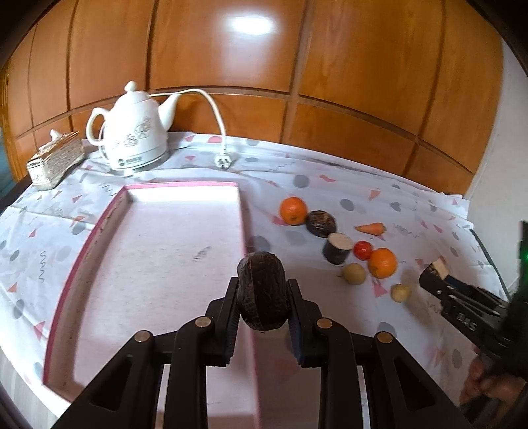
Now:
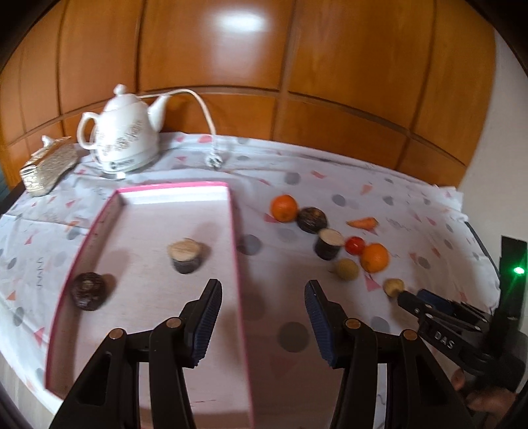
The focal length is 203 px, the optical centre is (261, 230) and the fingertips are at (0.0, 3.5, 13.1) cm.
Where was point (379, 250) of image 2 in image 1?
[386, 255]
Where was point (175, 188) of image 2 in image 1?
[183, 187]
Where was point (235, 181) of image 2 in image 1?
[244, 182]
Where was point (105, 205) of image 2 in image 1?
[112, 201]
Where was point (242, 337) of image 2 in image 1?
[251, 339]
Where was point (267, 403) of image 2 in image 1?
[272, 406]
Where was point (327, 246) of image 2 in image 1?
[336, 250]
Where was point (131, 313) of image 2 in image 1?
[135, 311]
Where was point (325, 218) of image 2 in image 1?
[334, 222]
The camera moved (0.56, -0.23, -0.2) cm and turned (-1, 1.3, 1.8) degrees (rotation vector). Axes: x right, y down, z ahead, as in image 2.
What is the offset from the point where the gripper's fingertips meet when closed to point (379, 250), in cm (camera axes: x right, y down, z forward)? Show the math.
Same point in image 1: (386, 255)
Lens distortion: too large to triangulate
Depth ≈ 22.8 cm
Right of the camera ≈ 15.0 cm
Down from the camera ≈ 2.6 cm
Offset = (right, down, depth) − fingertips = (15.0, 2.6, 22.8) − (0.0, 3.5, 13.1) = (15.0, -0.9, 9.7) cm
Would closing now pinch that exact spot? no
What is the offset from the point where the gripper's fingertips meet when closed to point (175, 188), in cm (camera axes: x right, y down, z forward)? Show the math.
Same point in image 1: (183, 187)
Lens distortion: small
Without the rotation = (183, 187) rotated by (1, -1.3, -1.8) degrees = (176, 185)
Shift in y = 185 − 188 = -3 px, too small to triangulate
Depth ≈ 27.7 cm
Right of the camera ≈ -12.9 cm
Down from the camera ≈ -6.2 cm
Offset = (right, down, depth) − fingertips = (-12.9, -6.2, 27.7) − (0.0, 3.5, 13.1) = (-12.9, -9.7, 14.6) cm
Would closing now pinch that exact spot? no
